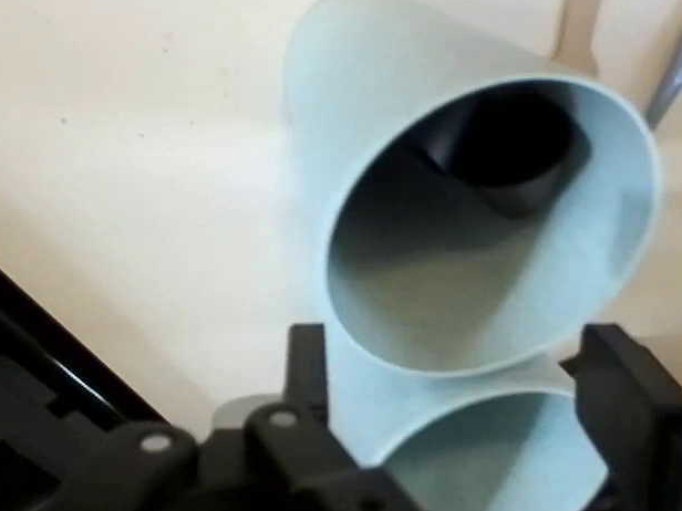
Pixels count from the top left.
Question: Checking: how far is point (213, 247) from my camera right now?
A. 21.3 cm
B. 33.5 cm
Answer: B.

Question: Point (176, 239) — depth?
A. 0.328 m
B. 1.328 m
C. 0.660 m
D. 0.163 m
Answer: A.

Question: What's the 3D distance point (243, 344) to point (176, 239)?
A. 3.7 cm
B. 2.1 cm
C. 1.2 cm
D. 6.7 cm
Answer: D.

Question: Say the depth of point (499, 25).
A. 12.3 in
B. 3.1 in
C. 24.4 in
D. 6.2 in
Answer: A.

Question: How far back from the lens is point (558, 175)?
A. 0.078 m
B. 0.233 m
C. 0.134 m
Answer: B.

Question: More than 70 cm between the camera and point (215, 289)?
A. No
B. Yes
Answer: A.

